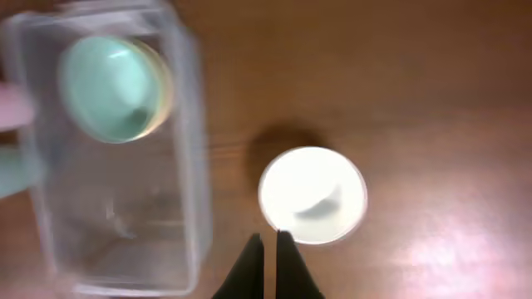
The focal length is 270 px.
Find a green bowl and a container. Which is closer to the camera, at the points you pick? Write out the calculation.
Green bowl: pixel (110, 77), depth: about 34.6 cm
Container: pixel (120, 194), depth: about 40.9 cm
Depths: 34.6 < 40.9
Answer: green bowl
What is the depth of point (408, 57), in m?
0.329
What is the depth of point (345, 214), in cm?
36.0
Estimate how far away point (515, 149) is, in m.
0.324
